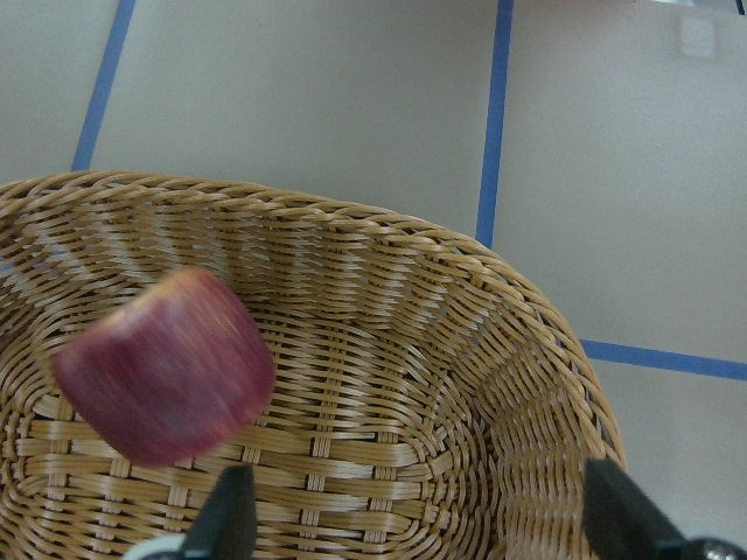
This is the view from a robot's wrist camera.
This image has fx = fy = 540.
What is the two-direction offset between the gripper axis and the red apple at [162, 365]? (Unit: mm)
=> left: 98 millimeters, up: 17 millimeters
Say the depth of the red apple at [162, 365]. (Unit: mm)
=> 218 millimeters
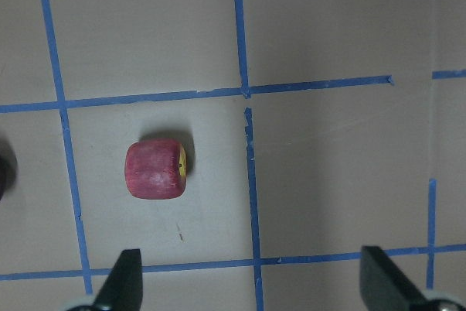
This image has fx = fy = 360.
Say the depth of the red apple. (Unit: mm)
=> 414 millimeters
